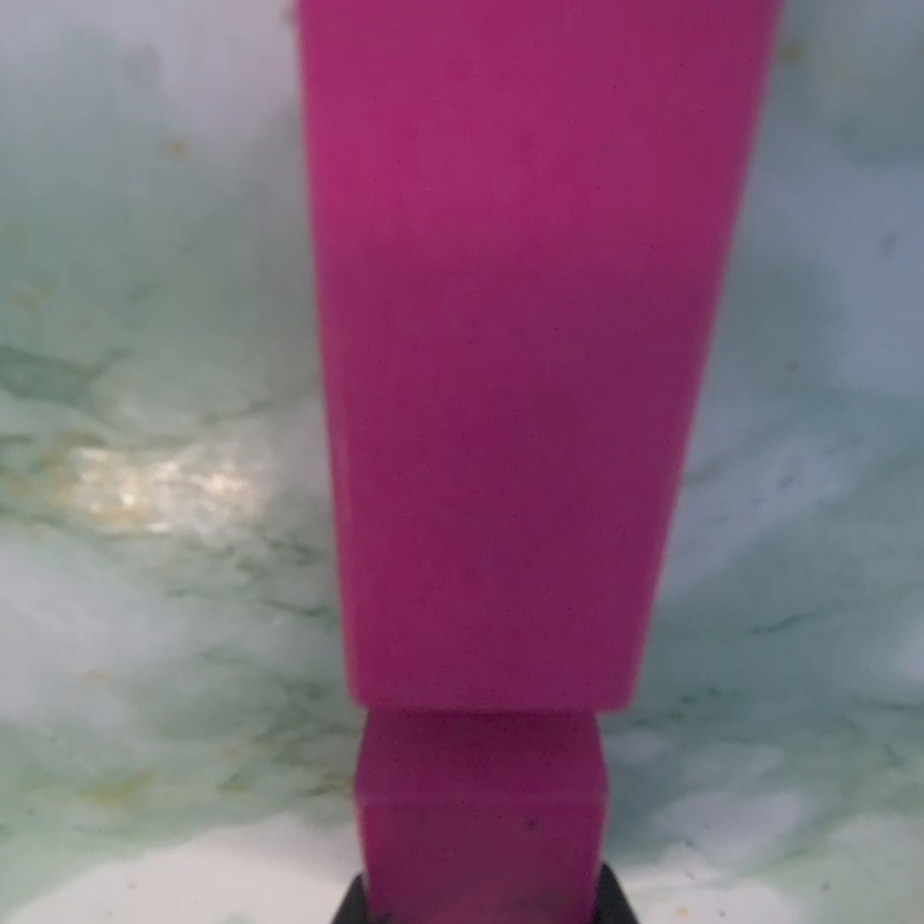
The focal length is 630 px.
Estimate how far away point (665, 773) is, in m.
0.089
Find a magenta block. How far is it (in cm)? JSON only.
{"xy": [477, 788], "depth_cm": 6.9}
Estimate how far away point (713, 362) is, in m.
0.061
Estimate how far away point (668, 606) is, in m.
0.075
